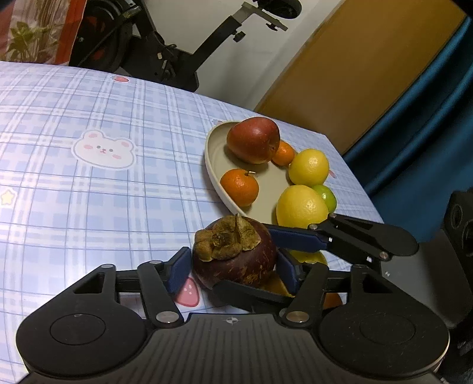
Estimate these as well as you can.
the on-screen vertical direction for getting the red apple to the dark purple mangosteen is down
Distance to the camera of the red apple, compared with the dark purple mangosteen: farther.
